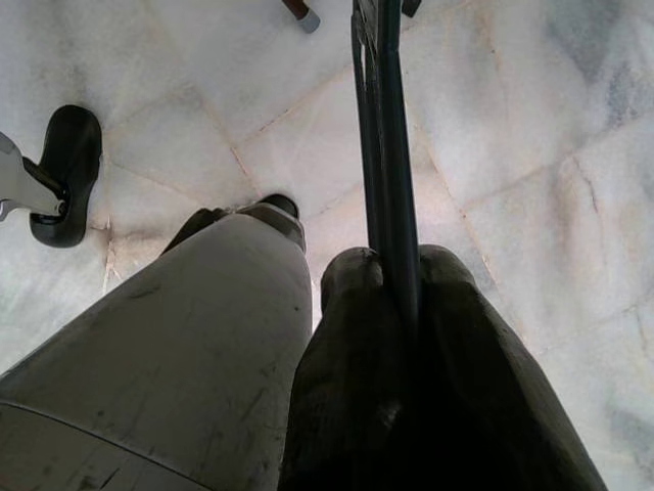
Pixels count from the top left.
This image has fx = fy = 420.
[request] In this picture, how far from the camera is the pale tiled floor @ (532, 124) in centimetres?
[reply] The depth is 62.2 centimetres.
[request] Please report the distance between the lens and the spot at (160, 53). (Unit: centimetres)
[reply] I'd estimate 56.8 centimetres.
[request] How far back from the lens is the spot at (521, 211) in centimetres?
[reply] About 64.1 centimetres.
[request] What's the camera depth reading for the spot at (596, 242) in centimetres?
[reply] About 66.0 centimetres.
[request] Quick one: depth of the spot at (523, 146) in centimetres?
[reply] Close to 62.6 centimetres.
[request] The spot at (473, 40) is how far from the camera in centimetres?
[reply] Depth: 59.6 centimetres.
[request] the depth at the spot at (487, 269) in centimetres?
[reply] It's 65.2 centimetres away.
[request] Depth reading at the spot at (609, 104) in centimetres?
[reply] The camera is 62.9 centimetres from the spot at (609, 104).
